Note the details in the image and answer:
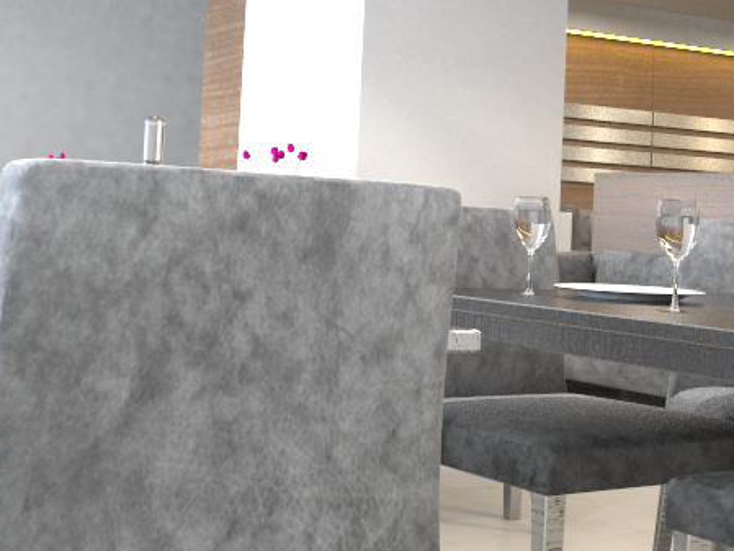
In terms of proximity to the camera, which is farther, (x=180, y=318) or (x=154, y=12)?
(x=154, y=12)

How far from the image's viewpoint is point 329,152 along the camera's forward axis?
23.5ft

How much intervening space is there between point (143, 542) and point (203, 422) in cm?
9

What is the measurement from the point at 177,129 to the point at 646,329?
391 inches

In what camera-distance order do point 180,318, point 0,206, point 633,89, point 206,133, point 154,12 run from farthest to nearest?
point 154,12 > point 633,89 > point 206,133 > point 180,318 > point 0,206

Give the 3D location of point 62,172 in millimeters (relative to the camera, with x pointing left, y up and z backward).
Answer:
(197, 67, -930)

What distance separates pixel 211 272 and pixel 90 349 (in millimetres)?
101

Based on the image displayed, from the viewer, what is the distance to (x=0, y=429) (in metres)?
0.94

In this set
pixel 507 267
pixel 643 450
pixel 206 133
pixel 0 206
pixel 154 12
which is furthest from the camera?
pixel 154 12

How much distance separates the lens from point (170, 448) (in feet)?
3.34

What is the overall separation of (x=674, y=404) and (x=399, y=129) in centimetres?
448

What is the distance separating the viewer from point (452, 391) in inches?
92.7

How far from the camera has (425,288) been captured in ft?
3.70

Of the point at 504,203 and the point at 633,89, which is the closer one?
the point at 504,203

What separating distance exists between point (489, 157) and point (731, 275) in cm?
465

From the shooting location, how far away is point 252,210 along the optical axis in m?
1.02

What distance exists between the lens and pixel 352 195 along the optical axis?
107 cm

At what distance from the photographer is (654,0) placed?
8933mm

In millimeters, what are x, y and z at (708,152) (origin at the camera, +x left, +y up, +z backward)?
(-2336, 841, -9873)

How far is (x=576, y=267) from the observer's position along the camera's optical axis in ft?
21.7

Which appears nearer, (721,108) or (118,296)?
(118,296)

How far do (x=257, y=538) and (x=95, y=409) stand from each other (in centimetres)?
17

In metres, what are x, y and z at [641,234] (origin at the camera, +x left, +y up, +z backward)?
(-1.27, 0.19, -6.73)
